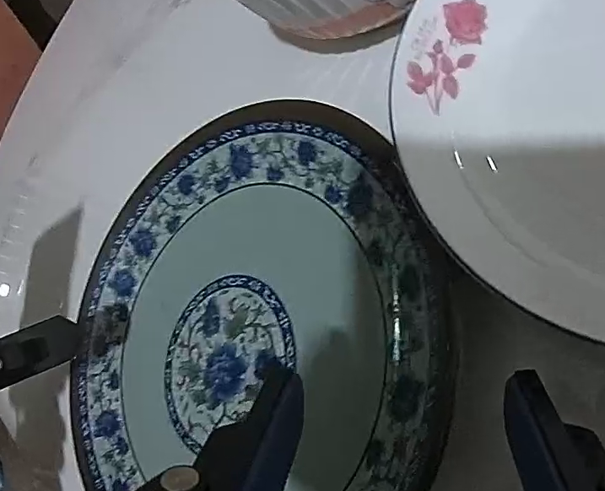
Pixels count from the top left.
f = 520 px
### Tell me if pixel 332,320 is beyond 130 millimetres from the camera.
Yes.

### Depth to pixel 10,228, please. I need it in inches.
17.3 inches.

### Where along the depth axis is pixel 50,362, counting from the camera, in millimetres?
193 millimetres.

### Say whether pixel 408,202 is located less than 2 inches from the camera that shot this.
No.

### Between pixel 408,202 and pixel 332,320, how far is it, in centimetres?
4.8 centimetres.

